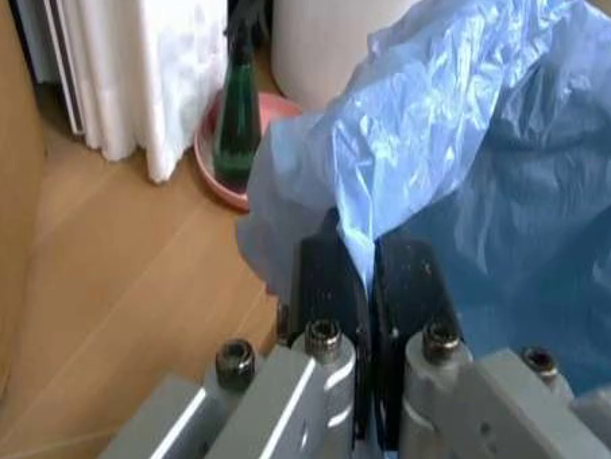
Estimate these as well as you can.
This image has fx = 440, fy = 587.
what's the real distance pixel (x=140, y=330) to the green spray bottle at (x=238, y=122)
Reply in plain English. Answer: Close to 24.4 centimetres.
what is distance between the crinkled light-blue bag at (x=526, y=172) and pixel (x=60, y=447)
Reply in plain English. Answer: 48.5 centimetres or so.
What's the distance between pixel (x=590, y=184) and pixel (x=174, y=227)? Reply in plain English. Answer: Looks like 54.1 centimetres.
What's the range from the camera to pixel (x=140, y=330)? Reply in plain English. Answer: Around 53.7 centimetres.
